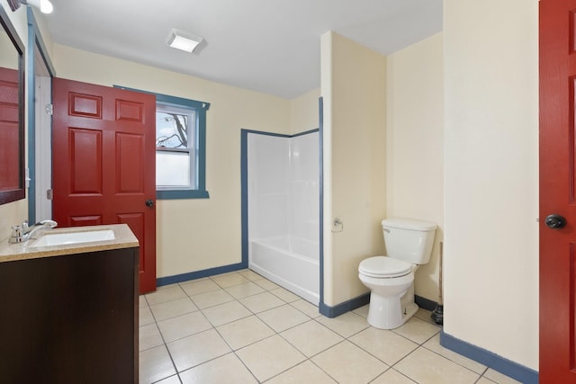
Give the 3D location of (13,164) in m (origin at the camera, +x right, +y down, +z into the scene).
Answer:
(-1.34, -0.14, 1.31)

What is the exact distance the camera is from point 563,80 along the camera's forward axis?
1.25 metres

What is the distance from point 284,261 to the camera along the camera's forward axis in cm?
282

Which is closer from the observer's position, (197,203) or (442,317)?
(442,317)

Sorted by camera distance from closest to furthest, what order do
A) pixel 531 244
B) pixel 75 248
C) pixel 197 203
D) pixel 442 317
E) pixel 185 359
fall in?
pixel 75 248 → pixel 531 244 → pixel 185 359 → pixel 442 317 → pixel 197 203

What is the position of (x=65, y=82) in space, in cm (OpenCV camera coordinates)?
(-185, -91, 223)

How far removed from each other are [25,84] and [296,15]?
5.69ft

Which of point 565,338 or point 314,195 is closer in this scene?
point 565,338

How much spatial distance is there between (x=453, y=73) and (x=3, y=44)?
236 centimetres

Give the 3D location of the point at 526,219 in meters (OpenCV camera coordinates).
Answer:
(1.26, 0.15, 1.41)

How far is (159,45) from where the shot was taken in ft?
7.69

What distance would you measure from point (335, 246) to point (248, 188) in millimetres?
1622

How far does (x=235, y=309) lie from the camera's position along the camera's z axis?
91.5 inches

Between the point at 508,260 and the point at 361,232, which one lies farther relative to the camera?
the point at 361,232

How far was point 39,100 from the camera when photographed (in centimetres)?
213

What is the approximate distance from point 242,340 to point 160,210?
166cm

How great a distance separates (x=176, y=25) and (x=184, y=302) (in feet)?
7.66

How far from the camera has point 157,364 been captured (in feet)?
5.30

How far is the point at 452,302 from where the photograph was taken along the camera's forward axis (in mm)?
1718

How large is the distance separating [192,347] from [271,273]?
133cm

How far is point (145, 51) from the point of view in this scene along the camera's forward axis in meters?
2.46

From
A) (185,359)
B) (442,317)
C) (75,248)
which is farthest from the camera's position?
(442,317)

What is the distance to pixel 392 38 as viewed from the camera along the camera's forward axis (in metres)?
2.23
